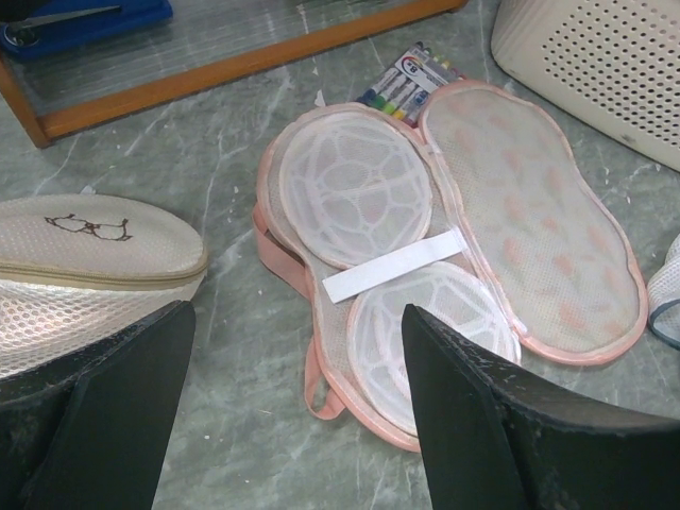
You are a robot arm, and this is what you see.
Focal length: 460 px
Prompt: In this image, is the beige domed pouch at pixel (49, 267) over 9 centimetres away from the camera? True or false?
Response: true

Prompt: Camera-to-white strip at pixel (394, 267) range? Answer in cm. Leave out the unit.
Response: 40.7

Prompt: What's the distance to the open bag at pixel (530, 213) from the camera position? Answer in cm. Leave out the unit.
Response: 47.7

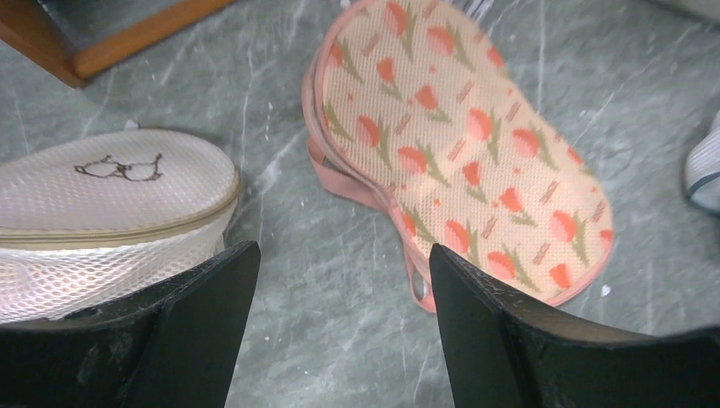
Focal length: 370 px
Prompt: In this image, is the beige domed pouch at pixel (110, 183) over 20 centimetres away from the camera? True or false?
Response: true

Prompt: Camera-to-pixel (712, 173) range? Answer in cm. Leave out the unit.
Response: 35.8

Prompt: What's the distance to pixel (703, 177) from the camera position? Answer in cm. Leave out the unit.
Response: 35.6

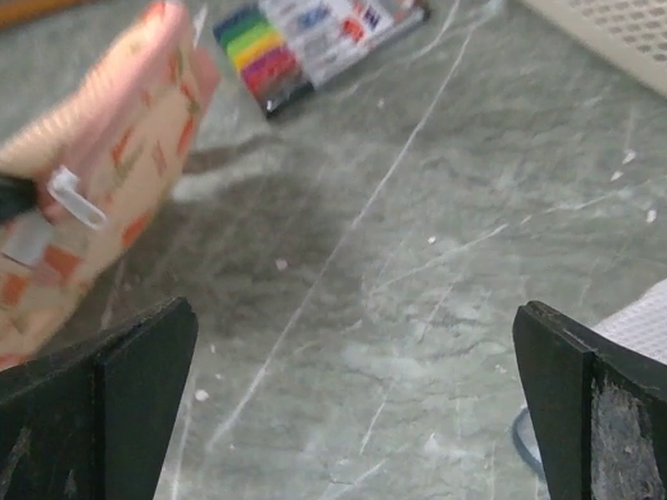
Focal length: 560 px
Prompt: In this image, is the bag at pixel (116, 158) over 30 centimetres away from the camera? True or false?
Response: false

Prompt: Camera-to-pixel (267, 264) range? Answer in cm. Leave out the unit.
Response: 36.8

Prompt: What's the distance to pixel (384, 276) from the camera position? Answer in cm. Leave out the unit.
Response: 34.4

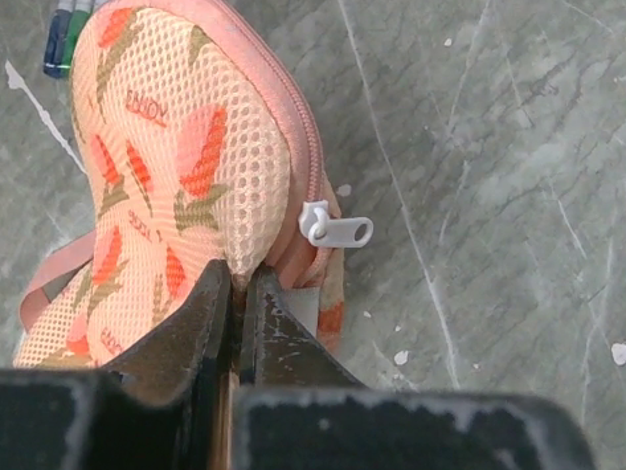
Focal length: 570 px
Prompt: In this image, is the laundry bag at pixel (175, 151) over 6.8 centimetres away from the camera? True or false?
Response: true

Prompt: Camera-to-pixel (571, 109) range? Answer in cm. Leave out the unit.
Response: 30.1

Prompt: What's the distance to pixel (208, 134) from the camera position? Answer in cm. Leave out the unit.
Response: 14.2

